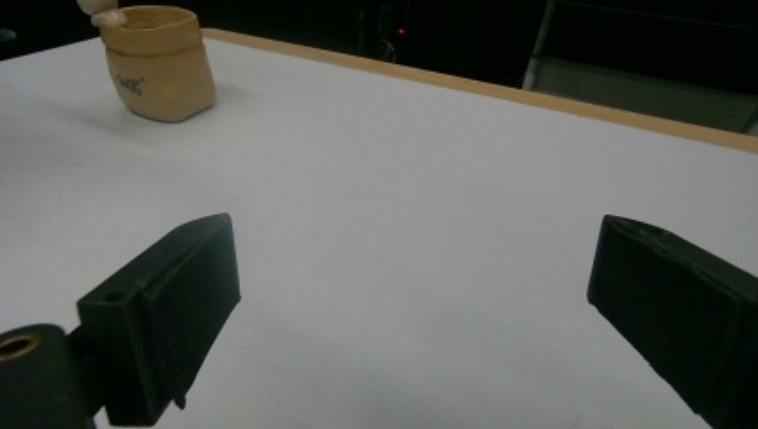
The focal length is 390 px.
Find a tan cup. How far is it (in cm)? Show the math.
Location: (160, 68)
Opposite edges: (112, 74), (204, 51)
Span in pixels = sqrt((204 - 112)**2 + (74 - 51)**2) = 95 px
Actual span ~ 7.6 cm
Distance from the camera = focal length * actual span / span in pixels = 390 * 7.6 / 95 = 31.2 cm
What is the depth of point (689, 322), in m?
0.07
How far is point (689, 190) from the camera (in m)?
0.27
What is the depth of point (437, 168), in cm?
28.8
